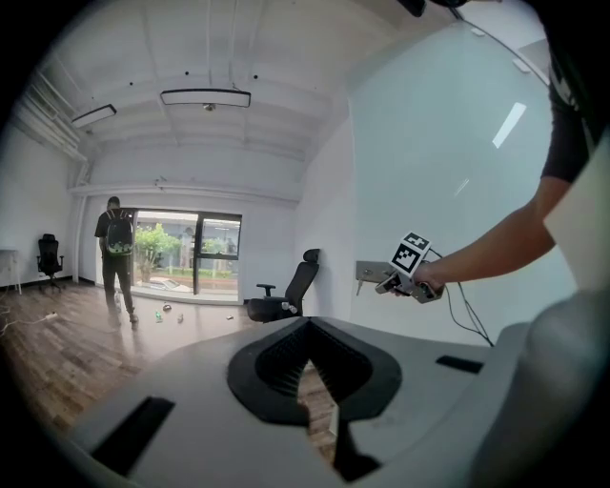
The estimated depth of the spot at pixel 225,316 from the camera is 201cm.
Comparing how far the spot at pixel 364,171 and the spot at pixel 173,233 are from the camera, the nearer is the spot at pixel 364,171.
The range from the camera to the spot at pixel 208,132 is 212cm.
